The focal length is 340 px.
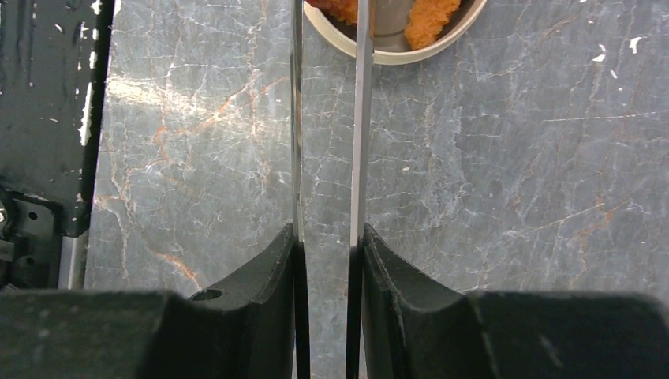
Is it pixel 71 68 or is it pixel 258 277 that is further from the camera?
pixel 71 68

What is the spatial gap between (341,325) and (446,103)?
0.208m

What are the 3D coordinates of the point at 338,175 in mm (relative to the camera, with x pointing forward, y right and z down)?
(263, 4, -12)

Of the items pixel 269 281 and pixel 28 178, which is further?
pixel 28 178

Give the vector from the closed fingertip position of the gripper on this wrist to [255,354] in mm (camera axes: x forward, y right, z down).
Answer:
(-92, -12, 11)

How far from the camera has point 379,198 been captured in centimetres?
27.1

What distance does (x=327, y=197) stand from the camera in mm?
269

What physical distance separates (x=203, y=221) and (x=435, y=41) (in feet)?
0.694

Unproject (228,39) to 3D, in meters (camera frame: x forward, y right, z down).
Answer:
(0.231, -0.071, -0.103)

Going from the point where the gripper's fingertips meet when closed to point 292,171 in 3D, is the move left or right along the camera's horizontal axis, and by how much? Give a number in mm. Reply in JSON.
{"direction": "left", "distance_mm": 29}

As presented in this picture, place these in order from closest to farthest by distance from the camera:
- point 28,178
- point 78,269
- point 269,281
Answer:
point 269,281 → point 28,178 → point 78,269

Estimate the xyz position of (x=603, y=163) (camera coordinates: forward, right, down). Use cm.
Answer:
(27.0, 21.6, -2.1)

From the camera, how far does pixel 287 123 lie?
0.249 meters

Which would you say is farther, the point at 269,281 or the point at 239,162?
the point at 239,162

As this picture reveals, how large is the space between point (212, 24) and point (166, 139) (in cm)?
8.7

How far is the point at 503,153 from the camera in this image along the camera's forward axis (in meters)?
0.264

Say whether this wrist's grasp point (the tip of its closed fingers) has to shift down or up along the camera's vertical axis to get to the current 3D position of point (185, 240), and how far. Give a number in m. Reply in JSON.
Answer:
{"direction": "down", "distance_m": 0.023}

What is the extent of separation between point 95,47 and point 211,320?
0.856ft

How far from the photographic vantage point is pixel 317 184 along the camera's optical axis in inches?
10.43

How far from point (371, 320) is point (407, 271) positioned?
0.016 metres

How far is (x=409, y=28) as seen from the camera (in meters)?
0.215

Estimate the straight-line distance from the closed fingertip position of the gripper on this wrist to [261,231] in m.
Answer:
0.139

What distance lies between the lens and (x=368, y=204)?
0.272 m

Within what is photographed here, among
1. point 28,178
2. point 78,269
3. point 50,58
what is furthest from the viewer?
point 78,269

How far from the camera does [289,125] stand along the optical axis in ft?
0.820

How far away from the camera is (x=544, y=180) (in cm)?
27.2

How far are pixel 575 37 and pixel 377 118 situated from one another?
150 mm
